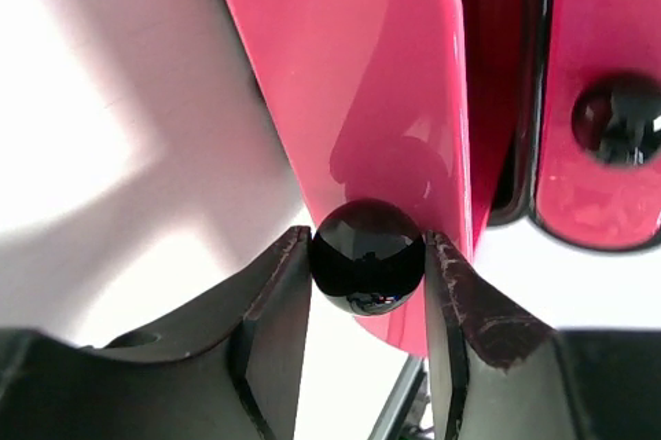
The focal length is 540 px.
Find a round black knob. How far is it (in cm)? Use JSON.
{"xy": [366, 249], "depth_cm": 13.7}
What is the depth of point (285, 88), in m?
0.12
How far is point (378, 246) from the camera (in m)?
0.14
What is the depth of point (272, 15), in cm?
11.0
